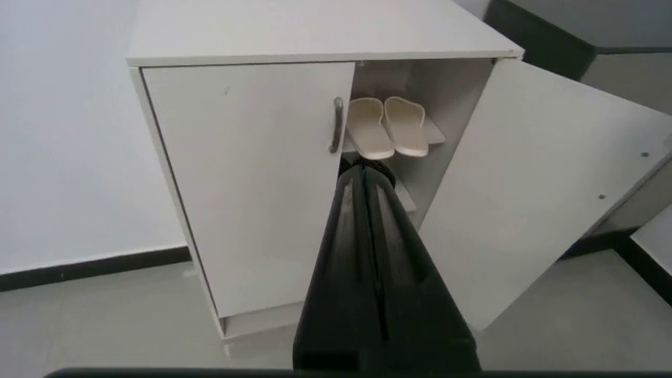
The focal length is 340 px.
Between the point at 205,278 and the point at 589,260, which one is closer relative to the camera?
the point at 205,278

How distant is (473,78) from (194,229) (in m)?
0.503

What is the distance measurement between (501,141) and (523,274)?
27.6cm

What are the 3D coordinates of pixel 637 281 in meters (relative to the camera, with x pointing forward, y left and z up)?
(1.166, -1.039, -0.310)

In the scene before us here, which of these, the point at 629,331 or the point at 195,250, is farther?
the point at 629,331

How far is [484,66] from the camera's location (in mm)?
528

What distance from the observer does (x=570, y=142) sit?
1.582ft

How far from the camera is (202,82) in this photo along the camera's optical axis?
0.372 m

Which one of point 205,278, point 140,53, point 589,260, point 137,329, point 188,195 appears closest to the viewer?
point 140,53

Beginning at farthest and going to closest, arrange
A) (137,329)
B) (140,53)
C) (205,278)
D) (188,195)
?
(137,329)
(205,278)
(188,195)
(140,53)

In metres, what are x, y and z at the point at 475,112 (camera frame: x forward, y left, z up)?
(0.548, -0.224, 0.126)

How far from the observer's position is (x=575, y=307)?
1068 mm

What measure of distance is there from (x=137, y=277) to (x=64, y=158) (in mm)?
402

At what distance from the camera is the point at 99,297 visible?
90.5 cm

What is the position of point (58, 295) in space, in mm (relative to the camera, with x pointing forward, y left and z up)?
(897, 729, -274)

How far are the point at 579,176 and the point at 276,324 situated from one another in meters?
0.752

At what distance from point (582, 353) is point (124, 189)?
1.303m

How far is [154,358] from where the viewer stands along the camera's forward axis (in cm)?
82.9

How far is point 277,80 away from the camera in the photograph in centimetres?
39.8

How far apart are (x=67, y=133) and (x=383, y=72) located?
2.125 ft

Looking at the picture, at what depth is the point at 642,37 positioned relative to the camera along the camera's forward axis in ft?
1.904

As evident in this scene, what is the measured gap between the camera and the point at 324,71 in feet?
1.338
